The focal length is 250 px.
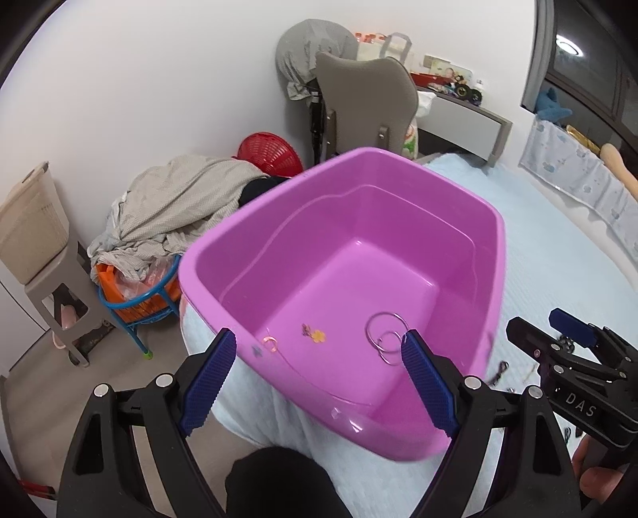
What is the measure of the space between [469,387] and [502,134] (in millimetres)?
1080

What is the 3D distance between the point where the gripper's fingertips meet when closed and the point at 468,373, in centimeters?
11.3

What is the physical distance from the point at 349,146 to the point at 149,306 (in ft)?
3.193

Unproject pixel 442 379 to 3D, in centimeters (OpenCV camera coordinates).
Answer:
(4.4, 4.0, 7.3)

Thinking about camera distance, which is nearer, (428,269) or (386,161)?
(386,161)

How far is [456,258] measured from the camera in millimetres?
362

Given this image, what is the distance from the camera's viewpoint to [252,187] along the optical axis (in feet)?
2.474

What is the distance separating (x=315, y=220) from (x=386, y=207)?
147 millimetres

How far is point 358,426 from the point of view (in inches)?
4.55

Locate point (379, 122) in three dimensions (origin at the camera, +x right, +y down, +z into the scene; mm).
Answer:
(218, -520, 752)

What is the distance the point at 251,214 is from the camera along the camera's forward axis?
0.227m

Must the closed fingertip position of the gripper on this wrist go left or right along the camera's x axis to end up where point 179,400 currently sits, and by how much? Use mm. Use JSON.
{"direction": "left", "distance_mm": 46}

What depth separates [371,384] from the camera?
0.991 feet

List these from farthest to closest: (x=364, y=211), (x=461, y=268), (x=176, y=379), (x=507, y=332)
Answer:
(x=364, y=211) → (x=461, y=268) → (x=507, y=332) → (x=176, y=379)

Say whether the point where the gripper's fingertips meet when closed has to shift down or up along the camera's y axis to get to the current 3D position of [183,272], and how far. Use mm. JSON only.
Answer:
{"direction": "up", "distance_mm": 31}

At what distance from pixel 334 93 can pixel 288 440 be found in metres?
1.054

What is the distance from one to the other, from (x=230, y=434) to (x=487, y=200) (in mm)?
1172

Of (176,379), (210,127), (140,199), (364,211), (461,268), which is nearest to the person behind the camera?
(176,379)

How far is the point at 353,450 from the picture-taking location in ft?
0.790

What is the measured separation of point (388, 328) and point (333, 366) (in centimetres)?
10.5

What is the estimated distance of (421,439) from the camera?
10.9cm

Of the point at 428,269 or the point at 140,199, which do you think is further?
the point at 140,199

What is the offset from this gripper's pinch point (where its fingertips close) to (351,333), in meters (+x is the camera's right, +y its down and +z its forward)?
(0.049, 0.063, 0.220)

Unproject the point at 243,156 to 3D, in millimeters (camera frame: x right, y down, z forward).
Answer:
(-352, -513, 1020)

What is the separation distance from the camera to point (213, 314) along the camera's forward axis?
0.506 feet

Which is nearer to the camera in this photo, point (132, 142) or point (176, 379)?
point (176, 379)

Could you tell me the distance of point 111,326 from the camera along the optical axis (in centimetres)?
79.6
